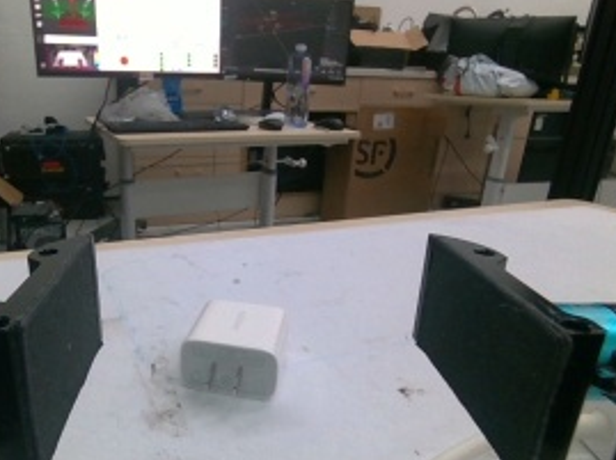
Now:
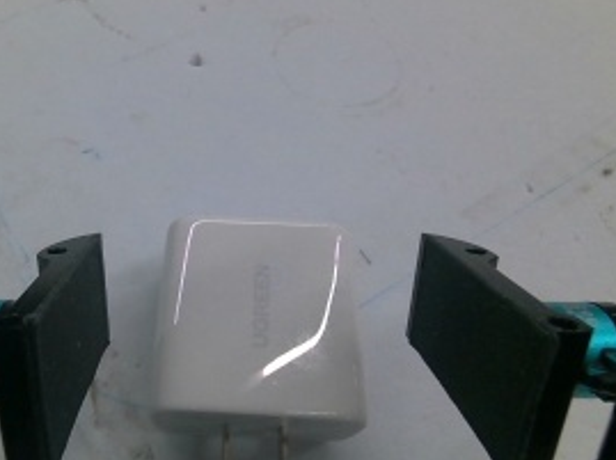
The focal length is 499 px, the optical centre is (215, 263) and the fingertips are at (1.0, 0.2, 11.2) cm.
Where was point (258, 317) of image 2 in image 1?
[236, 323]
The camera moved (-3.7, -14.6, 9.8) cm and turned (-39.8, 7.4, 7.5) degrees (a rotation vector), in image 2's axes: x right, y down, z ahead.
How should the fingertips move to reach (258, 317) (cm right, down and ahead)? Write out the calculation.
Same point in image 1: (236, 323)
Lens distortion: small
With the camera's turn undone = (236, 323) rotated by (39.8, -7.4, -7.5) degrees = (149, -59)
Parallax in y = -59 − 317 = -376 px
Pixels from centre = -59 − 263 = -322 px
Depth = (focal length × move down − pixels from centre × move ahead) / parallax = (499 × (-14.6) − (-322) × 9.8) / (-376) = (-7285.4 − (-3155.6)) / (-376) = -4129.8 / (-376) = 11.0 cm
Right of the camera = (x − centre x) × depth / focal length = (258 − 215) × 11.0 / 499 = 0.9 cm
Down from the camera = (y − centre y) × depth / focal length = (317 − 263) × 11.0 / 499 = 1.2 cm
From the fingertips = (right, down, depth) − fingertips = (0.9, 1.2, 11.0) − (1.0, 0.2, 11.2) = (-0.1, 1.0, -0.2) cm
Between the fingers? yes
